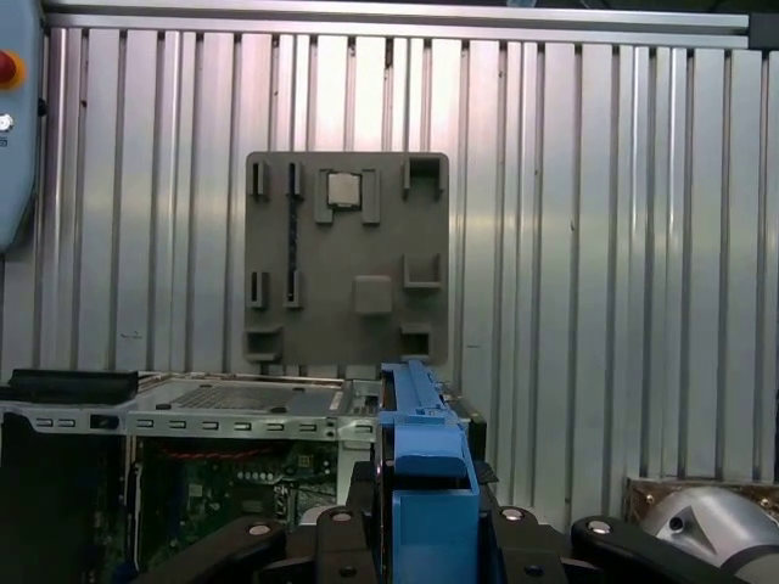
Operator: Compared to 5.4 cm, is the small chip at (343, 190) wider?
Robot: no
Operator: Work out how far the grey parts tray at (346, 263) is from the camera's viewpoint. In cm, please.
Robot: approximately 49.1 cm
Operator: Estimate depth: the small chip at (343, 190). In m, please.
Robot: approximately 0.483 m
